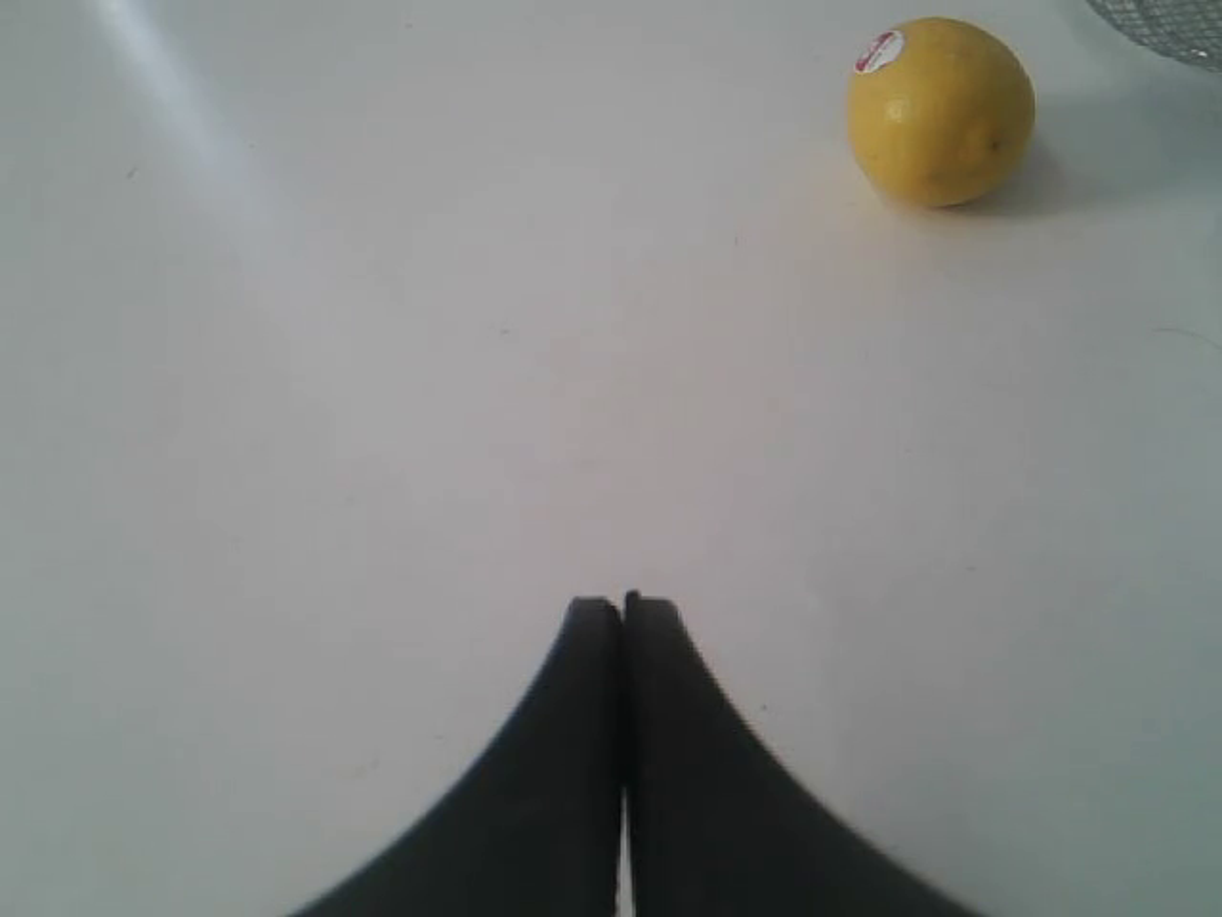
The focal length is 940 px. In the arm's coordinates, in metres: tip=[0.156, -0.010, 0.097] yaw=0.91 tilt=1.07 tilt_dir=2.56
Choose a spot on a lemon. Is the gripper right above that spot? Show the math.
Lemon: pixel (940, 113)
Where the gripper would land: (690, 892)
Error right in the image ≈ 0.090 m
Error up in the image ≈ 0.203 m
Image right, in the arm's axes = (cos(yaw), sin(yaw)) = (cos(0.91), sin(0.91)) = (0.614, 0.790)
Image up, in the arm's axes = (-sin(yaw), cos(yaw)) = (-0.790, 0.614)
Move = error right × image right + error up × image up = 0.090 × (0.614, 0.790) + 0.203 × (-0.790, 0.614) = (-0.105, 0.196) m
Goal = tip + move = (0.156, -0.010) + (-0.105, 0.196) = (0.051, 0.186) m
Distance to move = √((-0.105)² + 0.196²) = 0.222 m
Lined up (within 0.02 m)? 0.222 ≥ 0.02, so no
